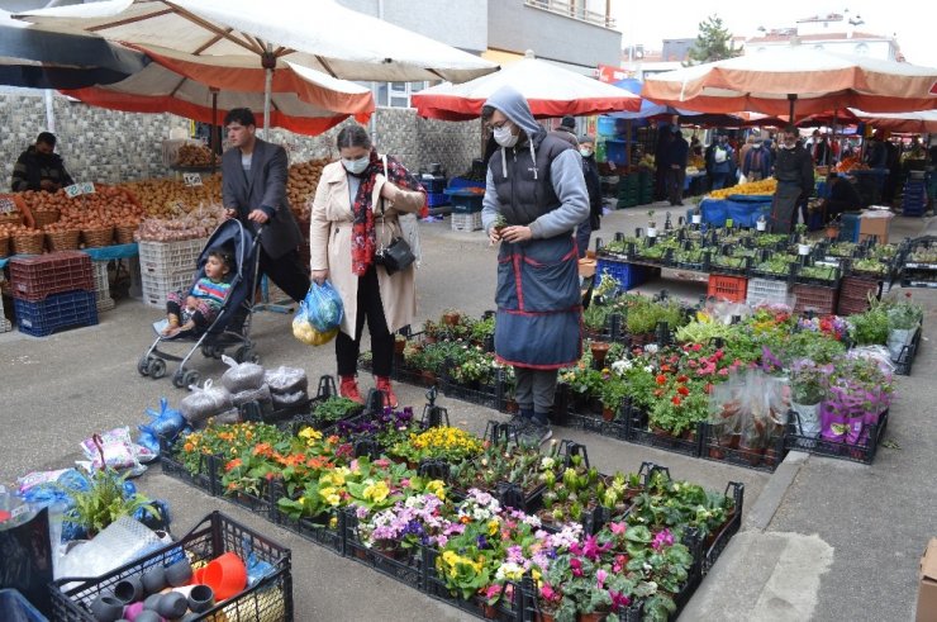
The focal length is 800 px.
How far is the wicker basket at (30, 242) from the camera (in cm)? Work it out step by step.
Opposite edges: (10, 242), (44, 242)
True size: about 32.6 cm
Apparent size = 44 - 10 = 34 px
Depth = focal length * true size / apparent size = 800 * 32.6 / 34 = 767.1 cm
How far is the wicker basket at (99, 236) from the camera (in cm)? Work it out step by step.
Opposite edges: (81, 237), (113, 235)
True size: about 33.3 cm
Apparent size = sqrt((113 - 81)^2 + (237 - 235)^2) = 32 px
Depth = focal length * true size / apparent size = 800 * 33.3 / 32 = 832.5 cm
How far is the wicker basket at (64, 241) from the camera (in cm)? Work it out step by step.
Opposite edges: (46, 240), (79, 238)
True size: about 33.2 cm
Apparent size = sqrt((79 - 46)^2 + (240 - 238)^2) = 33 px
Depth = focal length * true size / apparent size = 800 * 33.2 / 33 = 804.8 cm
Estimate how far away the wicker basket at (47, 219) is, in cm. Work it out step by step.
Opposite edges: (31, 215), (60, 215)
True size: about 29.7 cm
Apparent size = 60 - 31 = 29 px
Depth = focal length * true size / apparent size = 800 * 29.7 / 29 = 819.3 cm
